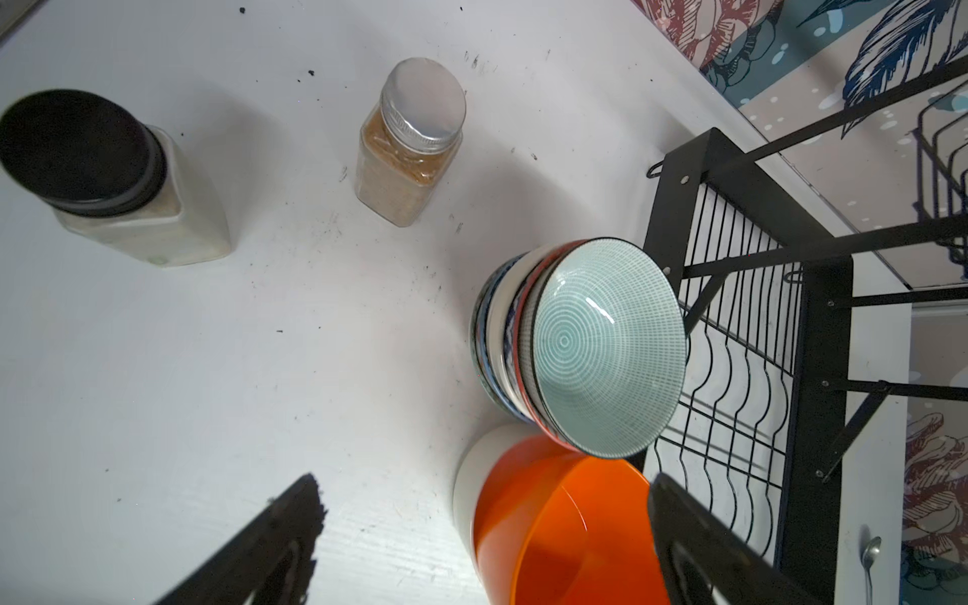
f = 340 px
If the gripper must move toward the spice jar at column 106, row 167, should it shift left or right in the camera image? -> left
If the gripper is at the image centre, which way, left or right, must it move in the image to reach the spice jar? -> left
